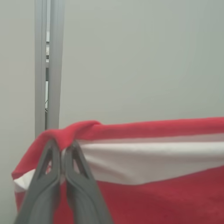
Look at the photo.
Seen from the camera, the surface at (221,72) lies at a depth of seventy centimetres.
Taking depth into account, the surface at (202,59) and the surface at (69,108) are thirty-eight centimetres apart.
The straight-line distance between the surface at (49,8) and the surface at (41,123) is twenty-three centimetres.
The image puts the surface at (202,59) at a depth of sixty-four centimetres.
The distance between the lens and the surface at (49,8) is forty-two centimetres.
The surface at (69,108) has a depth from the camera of forty-nine centimetres.
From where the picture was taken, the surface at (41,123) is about forty-seven centimetres away.
